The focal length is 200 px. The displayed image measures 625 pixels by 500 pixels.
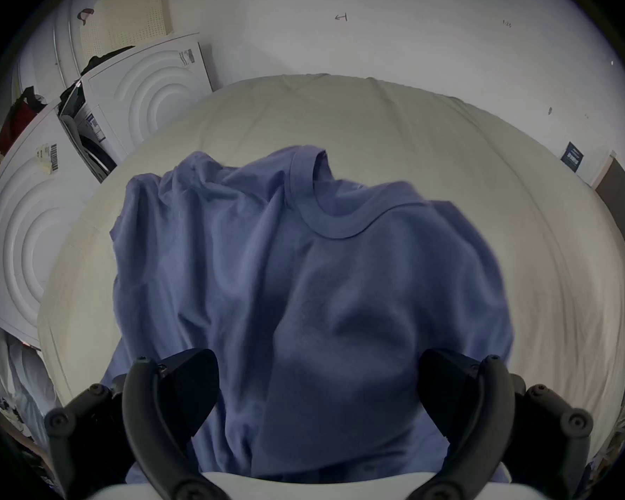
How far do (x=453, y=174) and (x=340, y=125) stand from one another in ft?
0.567

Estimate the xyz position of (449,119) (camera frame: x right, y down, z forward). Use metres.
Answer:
(0.288, -0.282, 0.300)

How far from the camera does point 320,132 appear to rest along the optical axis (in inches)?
9.78

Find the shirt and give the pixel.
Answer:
(308, 260)

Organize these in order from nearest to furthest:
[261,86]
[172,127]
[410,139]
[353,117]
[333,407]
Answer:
[333,407] < [410,139] < [353,117] < [172,127] < [261,86]

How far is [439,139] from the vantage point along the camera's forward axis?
0.242 metres

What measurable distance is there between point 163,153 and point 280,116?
232 mm

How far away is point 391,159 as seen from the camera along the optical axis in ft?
0.678

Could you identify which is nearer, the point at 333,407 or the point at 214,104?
the point at 333,407

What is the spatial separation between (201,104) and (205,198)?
0.583 m

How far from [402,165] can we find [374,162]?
0.034 metres

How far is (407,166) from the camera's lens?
0.200 metres

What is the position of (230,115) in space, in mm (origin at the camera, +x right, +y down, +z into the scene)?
(-169, -279, 330)

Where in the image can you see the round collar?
(337, 224)

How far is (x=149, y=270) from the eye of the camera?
0.135 metres

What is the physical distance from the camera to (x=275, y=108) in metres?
0.320

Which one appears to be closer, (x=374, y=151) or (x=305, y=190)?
(x=305, y=190)

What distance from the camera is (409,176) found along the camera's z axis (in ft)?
0.623

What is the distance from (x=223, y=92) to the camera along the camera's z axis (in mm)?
516
